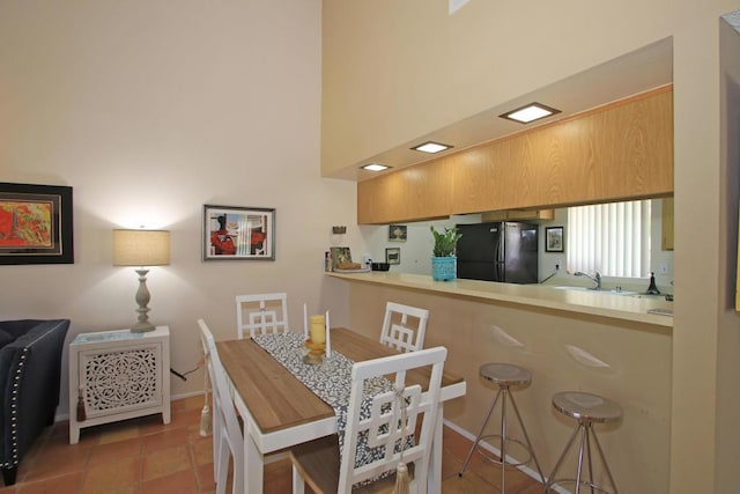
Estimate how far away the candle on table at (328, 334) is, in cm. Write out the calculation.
Edges: (328, 310), (328, 358)
Actual size ≈ 26.7 cm
Size in pixels = 358 - 310 = 48 px
Focal length ≈ 370 px
Distance = focal length × actual size / size in pixels = 370 × 26.7 / 48 = 205.8 cm
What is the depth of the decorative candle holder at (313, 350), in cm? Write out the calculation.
Edges: (310, 339), (310, 364)
Actual size ≈ 13.3 cm
Size in pixels = 364 - 339 = 25 px
Distance = focal length × actual size / size in pixels = 370 × 13.3 / 25 = 196.8 cm
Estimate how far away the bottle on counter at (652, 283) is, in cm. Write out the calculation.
Edges: (654, 272), (648, 294)
Actual size ≈ 22.5 cm
Size in pixels = √((654 - 648)² + (294 - 272)²) = 23 px
Distance = focal length × actual size / size in pixels = 370 × 22.5 / 23 = 362.0 cm
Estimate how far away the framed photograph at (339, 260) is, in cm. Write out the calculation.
Edges: (334, 246), (334, 271)
Actual size ≈ 26.3 cm
Size in pixels = 271 - 246 = 25 px
Distance = focal length × actual size / size in pixels = 370 × 26.3 / 25 = 389.2 cm
